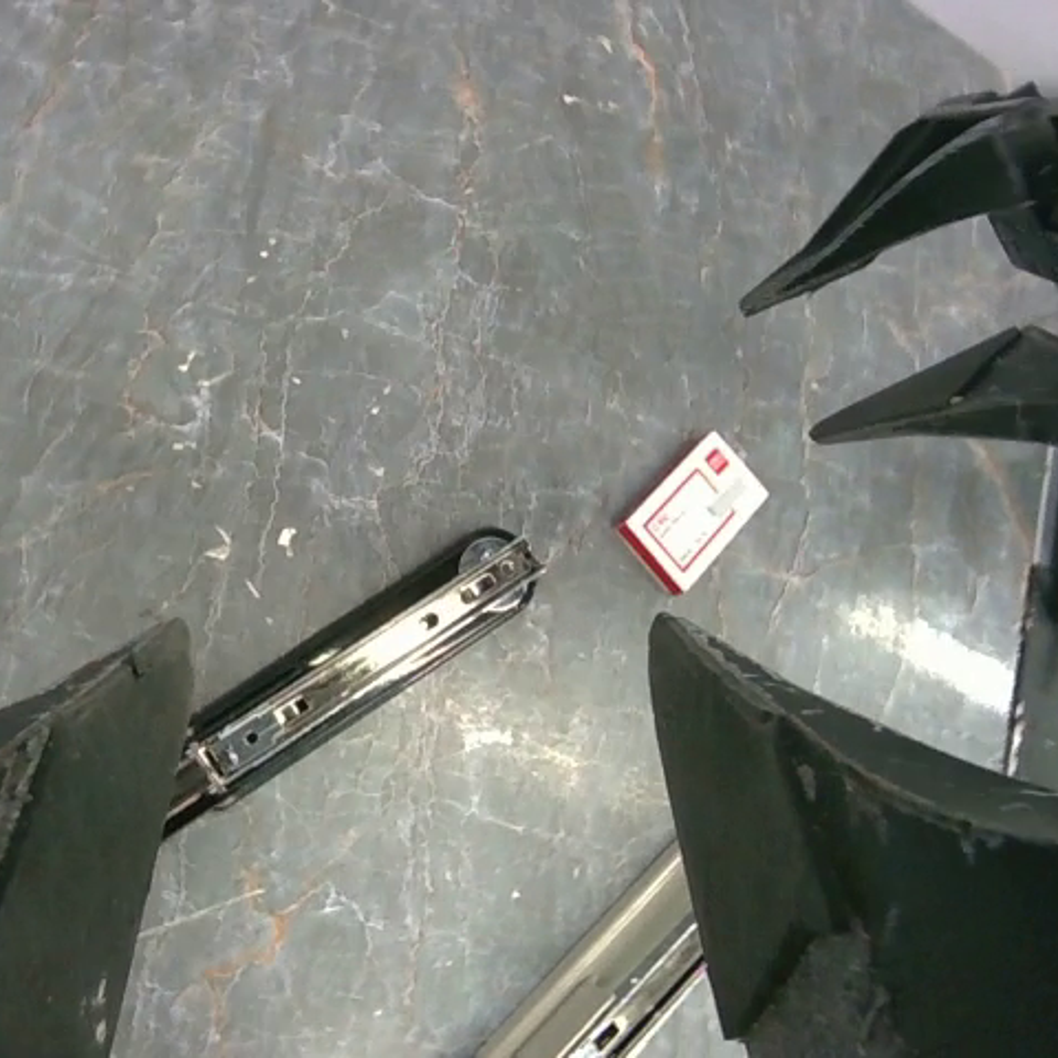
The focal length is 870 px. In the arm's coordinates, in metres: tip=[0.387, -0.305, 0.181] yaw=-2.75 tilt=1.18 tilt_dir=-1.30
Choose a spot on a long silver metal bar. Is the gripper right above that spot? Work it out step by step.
Long silver metal bar: pixel (633, 964)
Going straight down, the gripper lands at: (293, 715)
Offset right in the image ~ 0.127 m
Offset up in the image ~ -0.084 m
Image right, in the arm's axes = (cos(yaw), sin(yaw)) = (cos(-2.75), sin(-2.75)) = (-0.924, -0.382)
Image up, in the arm's axes = (-sin(yaw), cos(yaw)) = (0.382, -0.924)
Move = offset right * image right + offset up * image up = 0.127 * (-0.924, -0.382) + (-0.084) * (0.382, -0.924) = (-0.149, 0.029) m
Goal = tip + move = (0.387, -0.305) + (-0.149, 0.029) = (0.238, -0.276) m
Length of the move = sqrt((-0.149)**2 + 0.029**2) = 0.152 m
Lined up (within 0.02 m)? 0.152 >= 0.02, so no
